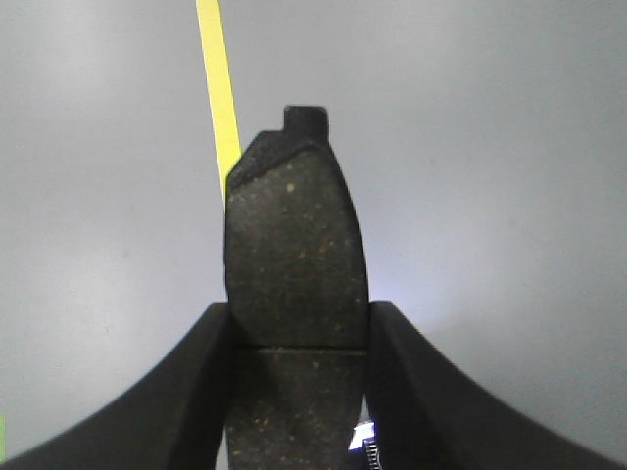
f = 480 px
Input: distance from camera to the spot at pixel (249, 210)?
[1] 8 centimeters [2] 11 centimeters [3] 6 centimeters
Output: [2] 11 centimeters
Input: distance from camera to the spot at pixel (414, 264)?
[1] 111 centimeters [2] 199 centimeters
Output: [1] 111 centimeters
Input: distance from camera to the spot at pixel (560, 425)?
[1] 197 centimeters [2] 105 centimeters [3] 368 centimeters
Output: [2] 105 centimeters
Input: distance from camera to the spot at pixel (271, 425)?
[1] 19 centimeters [2] 12 centimeters
Output: [2] 12 centimeters
Input: distance from camera to the spot at pixel (35, 258)?
[1] 101 centimeters [2] 178 centimeters [3] 313 centimeters [4] 550 centimeters
Output: [1] 101 centimeters
Input: distance from camera to the spot at pixel (556, 448)?
[1] 4 centimeters [2] 2 centimeters [3] 3 centimeters [4] 6 centimeters
Output: [4] 6 centimeters
Input: At what distance from the camera does the spot at pixel (123, 246) appear?
[1] 47 centimeters [2] 228 centimeters [3] 104 centimeters [4] 21 centimeters
Output: [3] 104 centimeters
Input: Now find how far the spot at pixel (556, 448) is from the spot at pixel (123, 246).
[1] 51 centimeters [2] 106 centimeters [3] 220 centimeters [4] 24 centimeters
Output: [2] 106 centimeters
